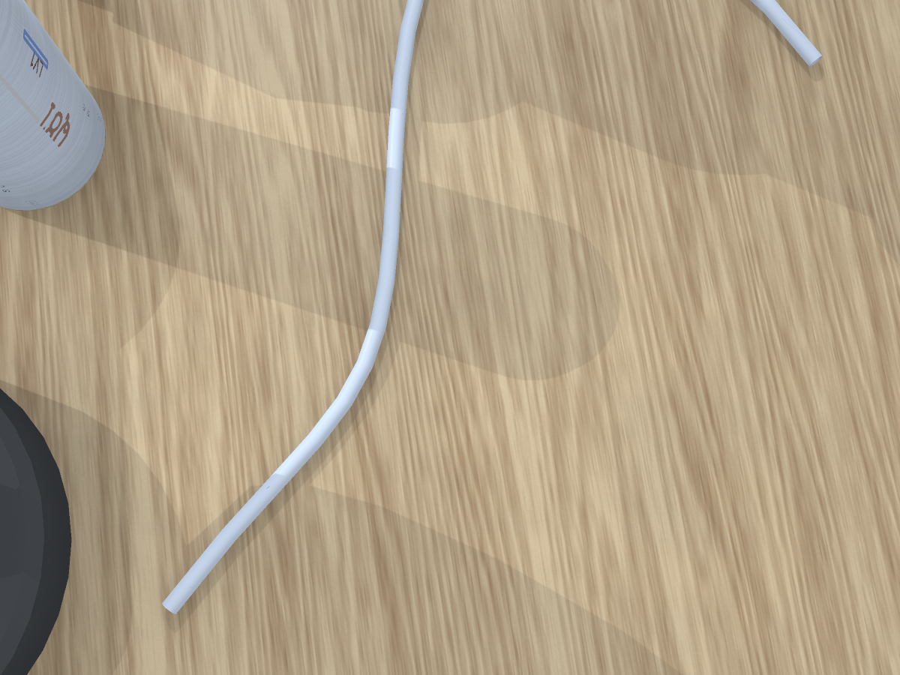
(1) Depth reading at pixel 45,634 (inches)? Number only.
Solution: 14.3
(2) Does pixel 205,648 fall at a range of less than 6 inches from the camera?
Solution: no
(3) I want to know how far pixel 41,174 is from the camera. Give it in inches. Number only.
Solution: 14.7
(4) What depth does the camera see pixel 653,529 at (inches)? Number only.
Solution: 15.1
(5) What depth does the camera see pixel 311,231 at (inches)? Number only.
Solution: 15.8
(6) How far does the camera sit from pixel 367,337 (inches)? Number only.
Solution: 15.3
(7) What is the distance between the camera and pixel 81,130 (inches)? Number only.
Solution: 14.9
